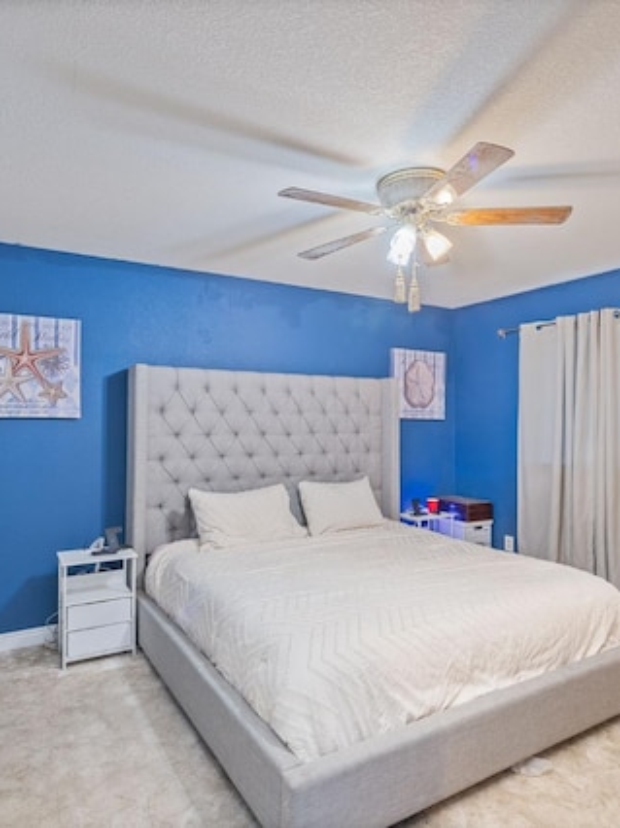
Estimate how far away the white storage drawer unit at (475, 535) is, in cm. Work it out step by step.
Edge pixels: (453, 532), (492, 533)
Actual span ~ 31.2 cm
Apparent span = sqrt((492 - 453)**2 + (533 - 532)**2) = 39 px
Focal length ~ 550 px
Distance = focal length * actual span / apparent span = 550 * 31.2 / 39 = 440.0 cm
